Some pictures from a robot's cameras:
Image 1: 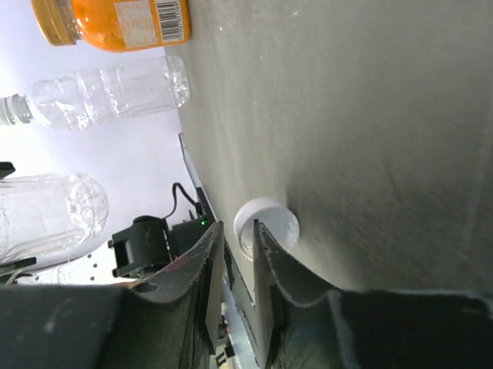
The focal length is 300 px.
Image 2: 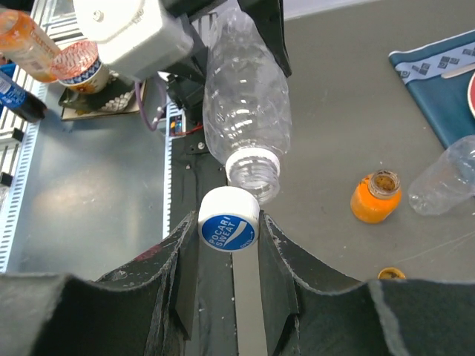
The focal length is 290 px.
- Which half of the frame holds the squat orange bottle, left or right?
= right
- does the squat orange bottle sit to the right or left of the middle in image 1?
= left
